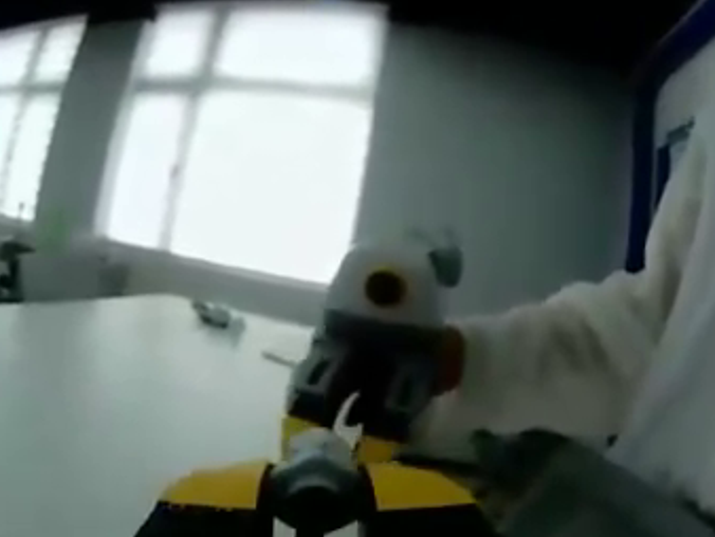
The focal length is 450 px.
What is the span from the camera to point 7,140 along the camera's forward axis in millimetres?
2624

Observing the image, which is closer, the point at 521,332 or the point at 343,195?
the point at 521,332

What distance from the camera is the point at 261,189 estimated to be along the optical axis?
2.52 metres

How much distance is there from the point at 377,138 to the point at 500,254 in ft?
3.05

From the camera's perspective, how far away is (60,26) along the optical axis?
260.2 cm

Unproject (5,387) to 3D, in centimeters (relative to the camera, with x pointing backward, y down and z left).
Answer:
(-56.3, 20.8, 58.6)

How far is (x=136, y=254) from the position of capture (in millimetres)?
2548

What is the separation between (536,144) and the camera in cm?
234.1

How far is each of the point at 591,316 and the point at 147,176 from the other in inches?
109.05

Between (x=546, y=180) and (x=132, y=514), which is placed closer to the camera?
(x=132, y=514)

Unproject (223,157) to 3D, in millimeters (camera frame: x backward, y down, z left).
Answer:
(-2536, -667, 796)

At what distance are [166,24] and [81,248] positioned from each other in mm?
1665

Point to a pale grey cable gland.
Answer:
(312, 483)

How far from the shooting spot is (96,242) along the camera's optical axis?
2.55 metres

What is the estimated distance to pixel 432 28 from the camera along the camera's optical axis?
2390 mm

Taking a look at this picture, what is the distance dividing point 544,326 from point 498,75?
2.41m

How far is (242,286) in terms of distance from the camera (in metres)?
2.50

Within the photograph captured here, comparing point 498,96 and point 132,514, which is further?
point 498,96
